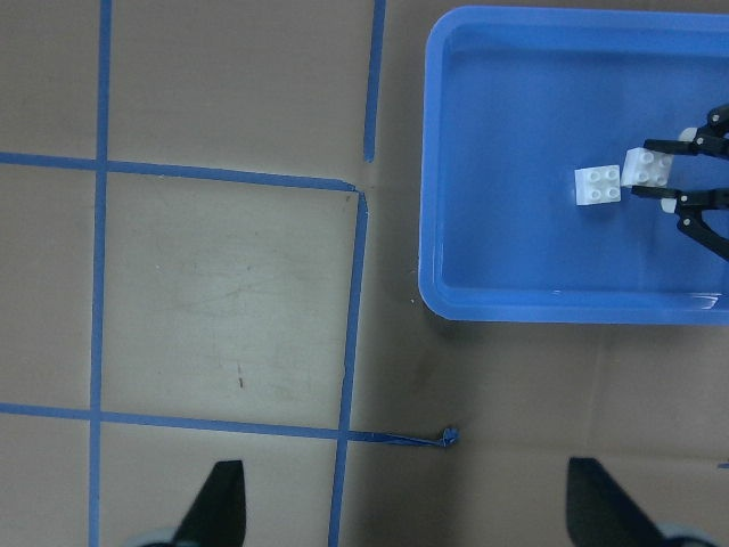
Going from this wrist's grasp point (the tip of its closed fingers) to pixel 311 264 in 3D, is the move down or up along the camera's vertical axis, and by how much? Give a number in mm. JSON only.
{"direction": "up", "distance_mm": 67}

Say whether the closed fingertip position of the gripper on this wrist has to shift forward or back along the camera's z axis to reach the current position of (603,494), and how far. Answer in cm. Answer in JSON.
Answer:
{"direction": "back", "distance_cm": 3.6}

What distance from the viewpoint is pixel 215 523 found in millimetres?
117

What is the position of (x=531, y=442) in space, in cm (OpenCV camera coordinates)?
(16.1, 16.4, 51.8)

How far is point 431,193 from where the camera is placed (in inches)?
17.80

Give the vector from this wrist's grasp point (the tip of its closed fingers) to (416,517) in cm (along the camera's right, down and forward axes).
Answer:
(3.6, 18.4, 36.7)

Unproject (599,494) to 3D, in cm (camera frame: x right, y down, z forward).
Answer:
(5.5, 5.2, 12.5)

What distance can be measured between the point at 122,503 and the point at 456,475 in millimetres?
332

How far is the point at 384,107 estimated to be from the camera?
0.475 metres

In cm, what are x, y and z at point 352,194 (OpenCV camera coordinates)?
(-1.4, -7.5, 48.5)

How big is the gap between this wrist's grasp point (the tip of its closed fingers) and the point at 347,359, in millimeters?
347

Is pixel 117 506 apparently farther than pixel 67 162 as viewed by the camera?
Yes

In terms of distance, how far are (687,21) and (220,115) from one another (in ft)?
1.324

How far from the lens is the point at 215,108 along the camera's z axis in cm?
47.5

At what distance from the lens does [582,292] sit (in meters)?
0.496

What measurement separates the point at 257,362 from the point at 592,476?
0.409 m

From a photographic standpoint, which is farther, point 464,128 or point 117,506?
point 117,506

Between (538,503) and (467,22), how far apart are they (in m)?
0.453

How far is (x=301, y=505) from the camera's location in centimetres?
52.5

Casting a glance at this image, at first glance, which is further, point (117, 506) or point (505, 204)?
point (117, 506)

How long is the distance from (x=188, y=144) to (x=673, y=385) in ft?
1.681

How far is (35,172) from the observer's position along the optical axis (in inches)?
18.94

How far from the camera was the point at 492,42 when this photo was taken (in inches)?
18.14

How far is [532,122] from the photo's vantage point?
0.476 metres

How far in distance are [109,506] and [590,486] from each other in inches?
20.98
